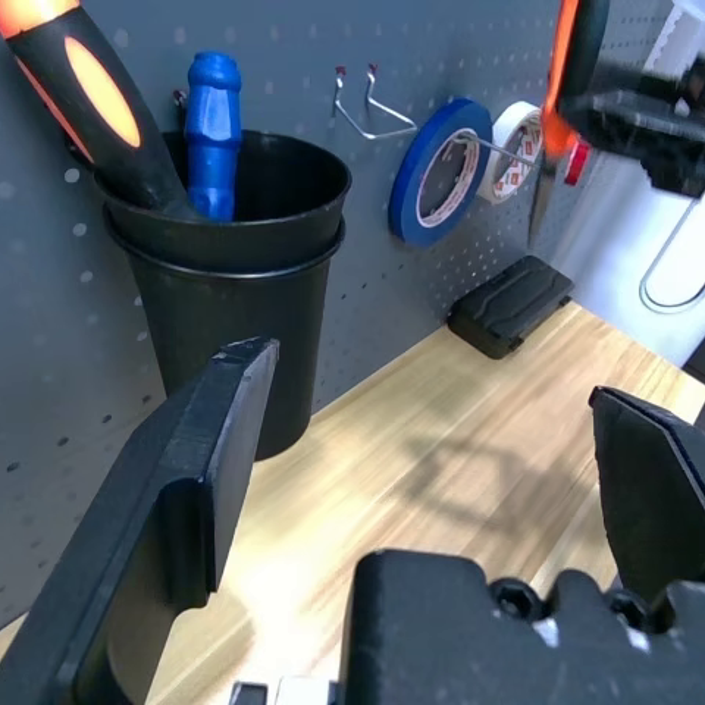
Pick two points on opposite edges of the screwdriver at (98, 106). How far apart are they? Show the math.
Physical size: about 2.4 cm
Edge pixels: (65, 129), (133, 83)
Size in pixels = sqrt((133 - 65)^2 + (129 - 83)^2) = 82 px
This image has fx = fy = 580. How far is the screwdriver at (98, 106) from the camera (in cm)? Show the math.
Distance = focal length * physical size / size in pixels = 580 * 2.4 / 82 = 17.0 cm
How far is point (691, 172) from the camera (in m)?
0.31
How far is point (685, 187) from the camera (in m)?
0.32
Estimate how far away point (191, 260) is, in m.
0.18
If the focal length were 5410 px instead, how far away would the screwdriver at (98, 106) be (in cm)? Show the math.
Distance = focal length * physical size / size in pixels = 5410 * 2.4 / 82 = 158.3 cm
